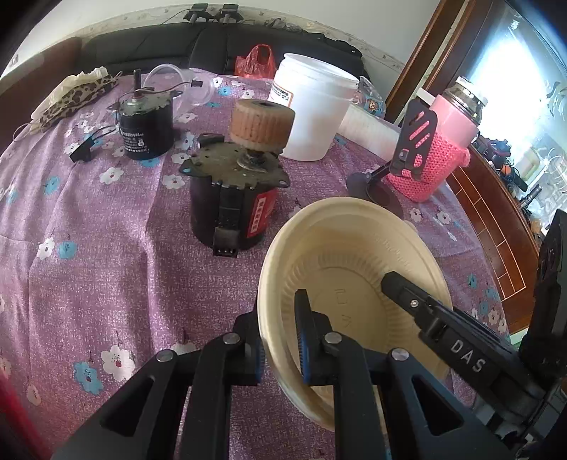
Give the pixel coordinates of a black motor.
(230, 205)
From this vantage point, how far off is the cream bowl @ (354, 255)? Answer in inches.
Roughly 6.2 inches.
